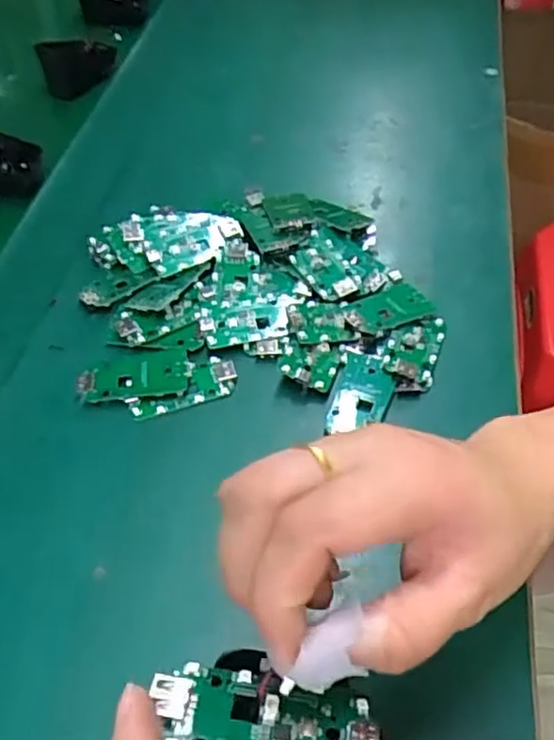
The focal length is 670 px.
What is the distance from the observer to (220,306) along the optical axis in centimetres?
42.1

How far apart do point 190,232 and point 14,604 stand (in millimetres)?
256

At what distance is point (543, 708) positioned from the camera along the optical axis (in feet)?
0.95

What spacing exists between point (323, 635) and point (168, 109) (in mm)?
526

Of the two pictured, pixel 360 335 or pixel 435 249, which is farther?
pixel 435 249

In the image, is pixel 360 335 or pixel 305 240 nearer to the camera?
pixel 360 335

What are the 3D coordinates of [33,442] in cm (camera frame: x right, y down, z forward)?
(-13.1, 3.9, 36.4)

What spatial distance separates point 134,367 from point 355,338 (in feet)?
0.43

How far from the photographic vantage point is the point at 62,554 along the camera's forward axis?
12.89 inches

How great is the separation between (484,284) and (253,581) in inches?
13.10

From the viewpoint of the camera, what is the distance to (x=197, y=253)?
45.1cm

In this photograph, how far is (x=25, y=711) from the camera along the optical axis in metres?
0.28

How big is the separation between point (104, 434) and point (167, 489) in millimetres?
52

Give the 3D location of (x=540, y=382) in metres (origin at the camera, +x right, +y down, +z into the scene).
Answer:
(0.299, 0.014, 0.751)

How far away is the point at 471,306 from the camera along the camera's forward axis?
1.437 feet

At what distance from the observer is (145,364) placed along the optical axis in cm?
39.4

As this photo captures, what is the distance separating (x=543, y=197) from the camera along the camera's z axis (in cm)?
94.1

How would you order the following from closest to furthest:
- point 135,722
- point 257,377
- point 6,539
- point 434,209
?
point 135,722 < point 6,539 < point 257,377 < point 434,209

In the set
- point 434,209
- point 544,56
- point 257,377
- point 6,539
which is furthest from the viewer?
point 544,56

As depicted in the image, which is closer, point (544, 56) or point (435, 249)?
point (435, 249)

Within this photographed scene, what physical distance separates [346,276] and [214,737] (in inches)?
12.02

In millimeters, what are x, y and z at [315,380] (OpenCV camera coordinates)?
(22, 6, 386)

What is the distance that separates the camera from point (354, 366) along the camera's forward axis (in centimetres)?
39.4
